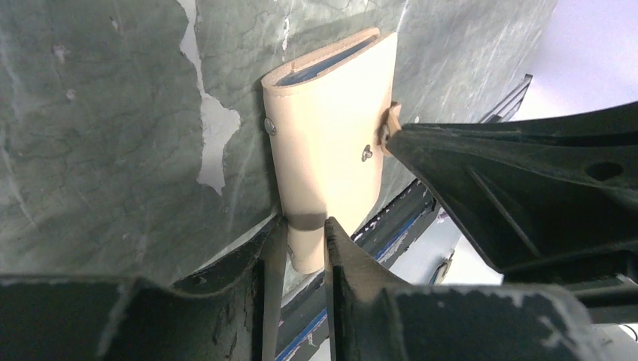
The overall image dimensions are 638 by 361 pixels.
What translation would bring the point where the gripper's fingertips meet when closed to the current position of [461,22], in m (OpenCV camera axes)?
(0.110, -0.133, 0.083)

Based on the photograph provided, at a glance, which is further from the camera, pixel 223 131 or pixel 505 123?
pixel 505 123

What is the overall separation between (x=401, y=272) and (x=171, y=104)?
42.0 cm

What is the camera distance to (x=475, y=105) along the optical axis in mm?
366

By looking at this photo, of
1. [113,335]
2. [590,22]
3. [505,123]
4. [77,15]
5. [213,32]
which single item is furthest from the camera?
[590,22]

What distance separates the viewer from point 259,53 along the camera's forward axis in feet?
0.361

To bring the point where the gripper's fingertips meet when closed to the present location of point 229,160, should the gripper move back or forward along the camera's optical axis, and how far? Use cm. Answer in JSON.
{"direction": "back", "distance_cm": 2.8}

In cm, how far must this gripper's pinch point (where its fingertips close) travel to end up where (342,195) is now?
2.2

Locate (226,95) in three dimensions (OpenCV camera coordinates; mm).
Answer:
(-30, -29, 107)

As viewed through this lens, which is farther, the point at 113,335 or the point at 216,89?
the point at 216,89

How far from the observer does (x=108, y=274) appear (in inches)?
4.05

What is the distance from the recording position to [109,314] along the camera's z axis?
0.104 ft

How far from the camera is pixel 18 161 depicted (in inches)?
2.86

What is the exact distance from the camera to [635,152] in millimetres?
101

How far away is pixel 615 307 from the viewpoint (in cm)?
11.4

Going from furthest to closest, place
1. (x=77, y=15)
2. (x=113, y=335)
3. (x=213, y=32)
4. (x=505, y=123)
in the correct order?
(x=505, y=123) → (x=213, y=32) → (x=77, y=15) → (x=113, y=335)

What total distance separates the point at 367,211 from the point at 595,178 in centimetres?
10.8

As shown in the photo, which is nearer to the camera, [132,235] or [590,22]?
[132,235]

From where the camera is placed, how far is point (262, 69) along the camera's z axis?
11.4cm

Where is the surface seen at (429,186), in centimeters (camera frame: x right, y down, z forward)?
(5.3, 0.2, 15.5)

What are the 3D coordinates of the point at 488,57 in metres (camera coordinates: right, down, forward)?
(0.173, -0.127, 0.326)

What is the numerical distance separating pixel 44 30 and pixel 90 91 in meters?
0.015

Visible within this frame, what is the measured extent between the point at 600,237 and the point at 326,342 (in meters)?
0.254

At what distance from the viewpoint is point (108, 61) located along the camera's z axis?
7.7 centimetres

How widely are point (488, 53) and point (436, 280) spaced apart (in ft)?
1.930

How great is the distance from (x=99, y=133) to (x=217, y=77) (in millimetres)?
37

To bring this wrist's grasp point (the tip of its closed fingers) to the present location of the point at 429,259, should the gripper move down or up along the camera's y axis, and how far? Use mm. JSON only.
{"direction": "down", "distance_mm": 129}
